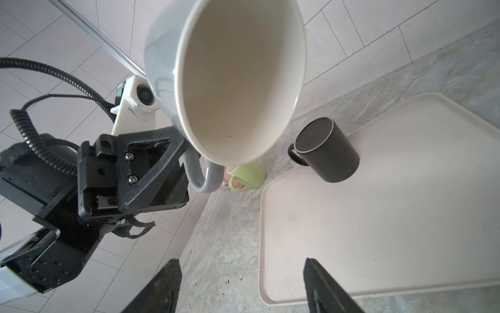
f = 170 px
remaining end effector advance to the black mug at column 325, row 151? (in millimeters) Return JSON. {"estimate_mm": 218}
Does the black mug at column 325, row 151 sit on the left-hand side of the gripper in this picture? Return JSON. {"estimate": false}
